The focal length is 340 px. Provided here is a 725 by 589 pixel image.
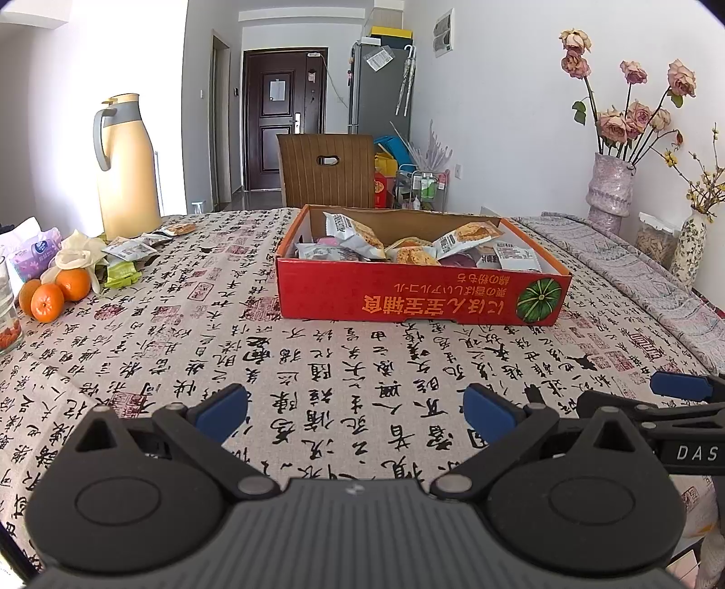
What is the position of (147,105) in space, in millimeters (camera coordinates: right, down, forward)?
(-1669, -1580, 1984)

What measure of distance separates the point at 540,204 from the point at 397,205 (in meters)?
1.254

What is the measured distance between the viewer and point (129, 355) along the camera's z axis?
27.7cm

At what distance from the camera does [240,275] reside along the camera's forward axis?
44.0 centimetres

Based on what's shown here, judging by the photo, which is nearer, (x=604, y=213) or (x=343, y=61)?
(x=604, y=213)

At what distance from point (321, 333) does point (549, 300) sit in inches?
9.98

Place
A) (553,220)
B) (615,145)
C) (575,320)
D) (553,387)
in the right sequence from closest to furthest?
(553,387), (575,320), (615,145), (553,220)

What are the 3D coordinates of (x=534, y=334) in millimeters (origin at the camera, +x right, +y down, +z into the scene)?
(201, 35, 344)

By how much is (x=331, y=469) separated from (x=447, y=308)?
20.8 centimetres

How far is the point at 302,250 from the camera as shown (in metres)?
0.363

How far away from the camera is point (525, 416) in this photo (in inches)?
3.64

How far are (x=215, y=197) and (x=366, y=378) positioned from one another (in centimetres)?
360.9

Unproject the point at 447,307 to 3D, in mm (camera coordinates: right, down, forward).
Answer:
(94, 4, 342)

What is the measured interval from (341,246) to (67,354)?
1.100ft

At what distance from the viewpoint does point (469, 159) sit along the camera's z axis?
1.734 meters

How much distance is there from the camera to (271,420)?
0.761 feet

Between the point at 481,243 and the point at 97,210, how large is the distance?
10.635 ft

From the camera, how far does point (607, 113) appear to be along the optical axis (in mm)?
492

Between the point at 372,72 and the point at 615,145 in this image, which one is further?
the point at 372,72

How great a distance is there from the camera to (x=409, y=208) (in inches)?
85.16

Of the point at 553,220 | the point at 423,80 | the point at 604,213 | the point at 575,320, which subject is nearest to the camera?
the point at 575,320

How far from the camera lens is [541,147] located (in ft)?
3.567

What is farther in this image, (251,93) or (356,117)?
(251,93)
